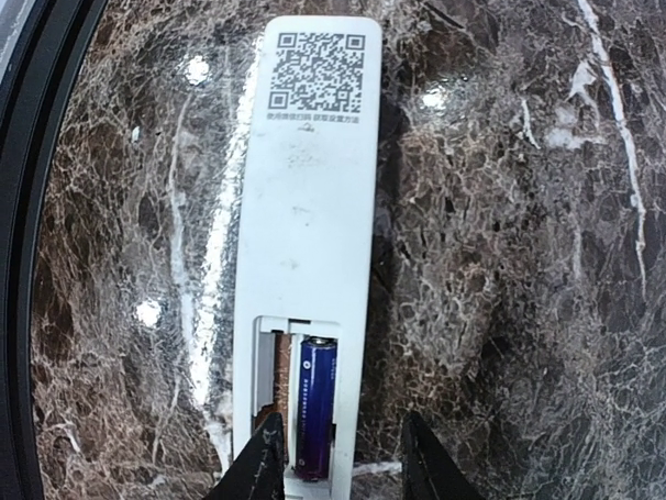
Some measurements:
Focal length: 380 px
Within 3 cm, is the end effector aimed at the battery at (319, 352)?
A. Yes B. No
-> A
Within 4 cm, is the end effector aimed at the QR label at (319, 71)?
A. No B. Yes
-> A
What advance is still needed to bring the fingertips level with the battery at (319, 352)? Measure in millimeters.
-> 12 mm.
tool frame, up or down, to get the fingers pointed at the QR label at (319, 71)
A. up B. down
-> A
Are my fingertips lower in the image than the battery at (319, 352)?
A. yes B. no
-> A
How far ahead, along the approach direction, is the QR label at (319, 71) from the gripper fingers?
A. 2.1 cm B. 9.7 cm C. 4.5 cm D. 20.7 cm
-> C
